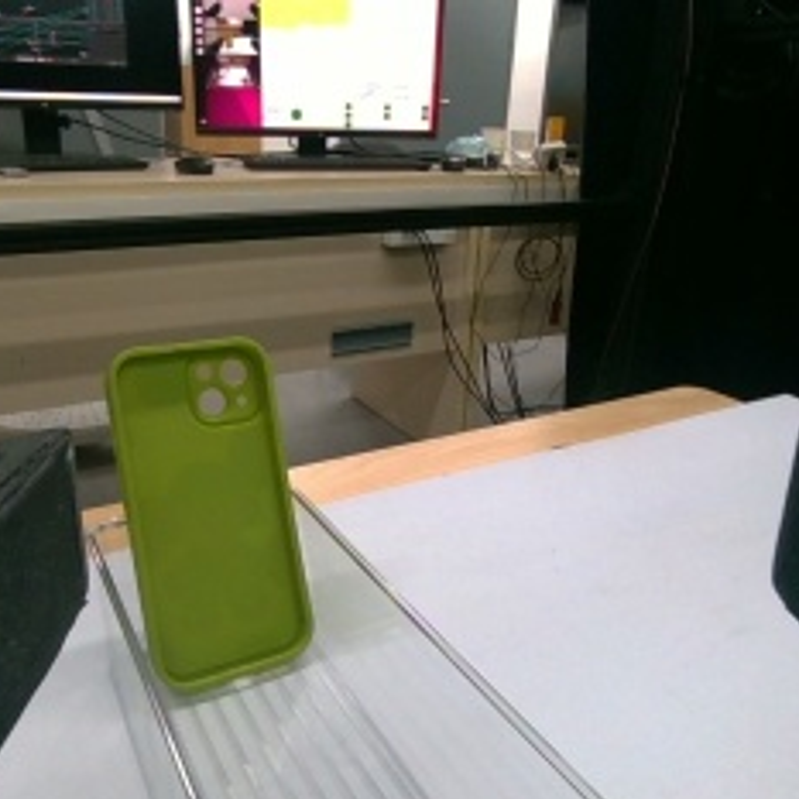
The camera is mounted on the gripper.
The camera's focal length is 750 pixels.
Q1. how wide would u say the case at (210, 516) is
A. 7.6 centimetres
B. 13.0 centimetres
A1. A.

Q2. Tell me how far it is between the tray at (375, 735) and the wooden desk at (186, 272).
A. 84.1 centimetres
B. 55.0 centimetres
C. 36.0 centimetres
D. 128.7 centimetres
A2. D.

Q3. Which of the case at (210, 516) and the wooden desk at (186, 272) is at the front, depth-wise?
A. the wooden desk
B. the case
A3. B.

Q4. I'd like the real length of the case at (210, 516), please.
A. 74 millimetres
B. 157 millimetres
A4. B.

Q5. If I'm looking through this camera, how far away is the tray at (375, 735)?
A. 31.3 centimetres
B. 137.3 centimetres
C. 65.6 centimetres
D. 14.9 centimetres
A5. A.

